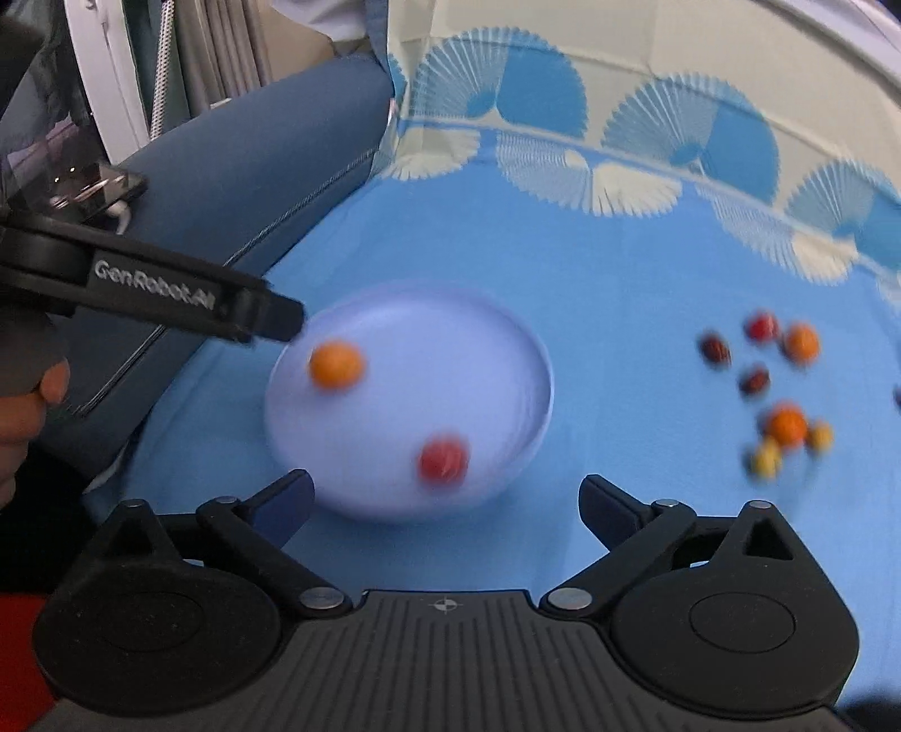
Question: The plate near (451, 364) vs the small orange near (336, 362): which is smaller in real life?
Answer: The small orange

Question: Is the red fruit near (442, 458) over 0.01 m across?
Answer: Yes

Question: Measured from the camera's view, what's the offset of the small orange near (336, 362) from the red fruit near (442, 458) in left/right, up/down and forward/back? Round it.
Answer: 0.07 m to the left, then 0.06 m up, then 0.04 m forward

